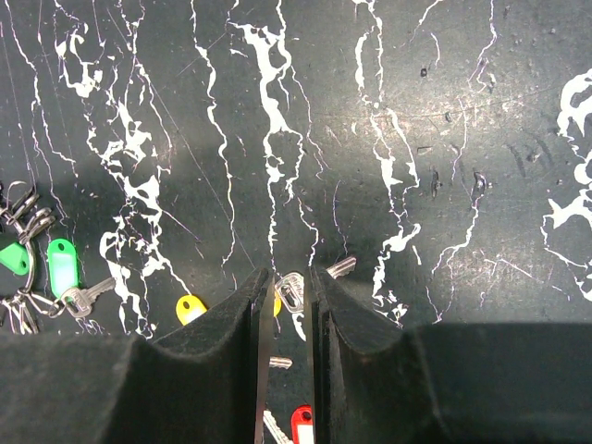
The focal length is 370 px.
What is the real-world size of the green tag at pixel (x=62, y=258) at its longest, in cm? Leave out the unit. 3.9
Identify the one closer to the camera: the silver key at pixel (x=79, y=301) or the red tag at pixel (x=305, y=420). red tag
